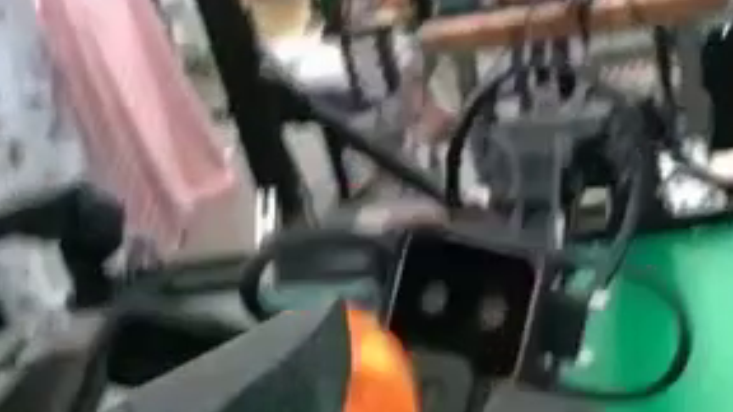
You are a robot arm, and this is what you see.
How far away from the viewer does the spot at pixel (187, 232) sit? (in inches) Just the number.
144.3
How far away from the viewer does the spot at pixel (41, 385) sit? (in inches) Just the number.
110.1
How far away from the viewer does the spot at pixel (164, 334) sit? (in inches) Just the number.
9.9
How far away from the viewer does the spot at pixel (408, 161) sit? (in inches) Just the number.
34.4
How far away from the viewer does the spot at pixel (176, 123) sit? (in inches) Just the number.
150.8
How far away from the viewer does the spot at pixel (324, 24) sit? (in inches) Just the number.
100.4
